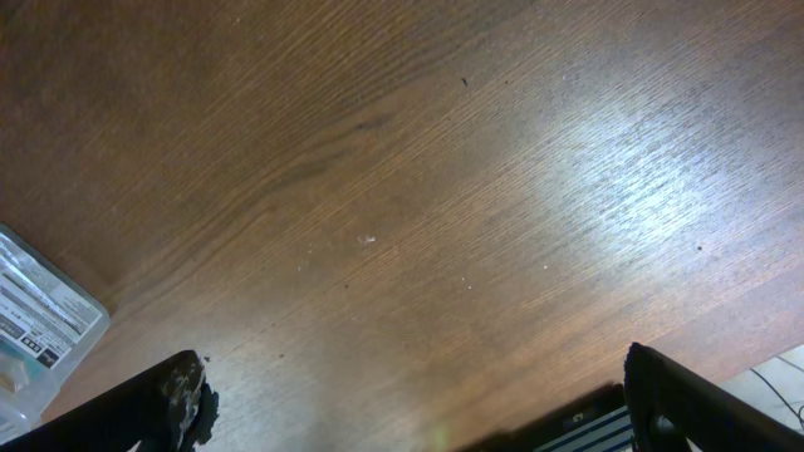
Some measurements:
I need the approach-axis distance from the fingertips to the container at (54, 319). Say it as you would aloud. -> fourteen centimetres
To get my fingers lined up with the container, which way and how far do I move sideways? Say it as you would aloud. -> twenty-three centimetres left
